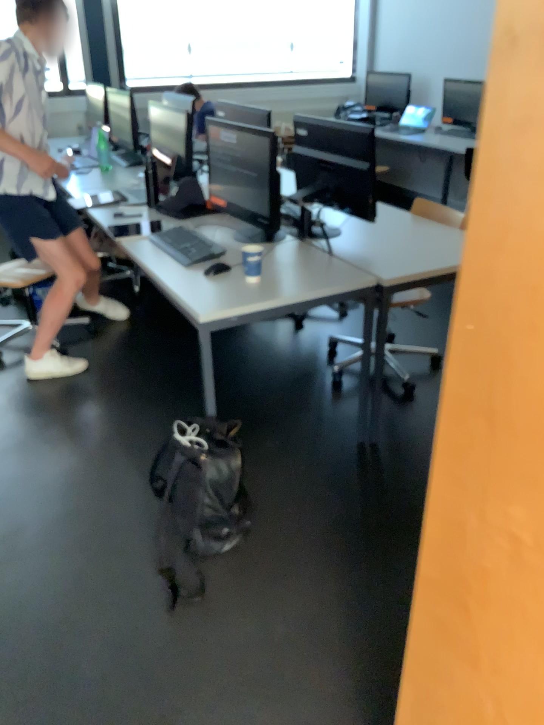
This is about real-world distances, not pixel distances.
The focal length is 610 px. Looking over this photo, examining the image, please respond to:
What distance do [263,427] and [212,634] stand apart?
107 cm

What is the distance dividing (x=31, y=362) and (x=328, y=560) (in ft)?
6.23

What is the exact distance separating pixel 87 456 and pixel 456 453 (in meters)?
2.04

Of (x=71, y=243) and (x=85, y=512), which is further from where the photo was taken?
(x=71, y=243)

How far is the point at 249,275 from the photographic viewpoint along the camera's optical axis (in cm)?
230

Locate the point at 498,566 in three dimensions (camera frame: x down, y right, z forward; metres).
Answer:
(0.25, 0.27, 0.73)

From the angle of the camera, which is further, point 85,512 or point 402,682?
point 85,512

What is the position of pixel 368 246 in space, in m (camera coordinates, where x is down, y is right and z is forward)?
(-0.46, 0.42, 2.61)

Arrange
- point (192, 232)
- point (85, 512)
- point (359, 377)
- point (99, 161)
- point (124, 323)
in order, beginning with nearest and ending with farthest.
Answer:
point (85, 512) < point (359, 377) < point (192, 232) < point (124, 323) < point (99, 161)

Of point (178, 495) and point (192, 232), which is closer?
point (178, 495)

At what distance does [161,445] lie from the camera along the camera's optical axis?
212cm

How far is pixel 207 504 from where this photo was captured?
195cm

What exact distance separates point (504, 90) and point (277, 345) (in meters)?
2.85

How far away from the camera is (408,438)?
2574 millimetres

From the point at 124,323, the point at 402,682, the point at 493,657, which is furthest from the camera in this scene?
the point at 124,323

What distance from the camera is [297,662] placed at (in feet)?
5.47

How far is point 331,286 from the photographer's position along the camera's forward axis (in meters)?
2.24

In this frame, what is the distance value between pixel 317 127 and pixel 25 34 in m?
1.26

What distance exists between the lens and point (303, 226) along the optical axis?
2680 millimetres

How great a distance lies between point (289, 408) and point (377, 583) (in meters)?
1.06

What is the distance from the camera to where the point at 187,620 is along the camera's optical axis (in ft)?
5.88

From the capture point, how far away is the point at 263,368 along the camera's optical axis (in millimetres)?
3182

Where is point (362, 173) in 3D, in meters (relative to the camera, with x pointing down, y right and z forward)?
(-0.79, 0.40, 2.64)
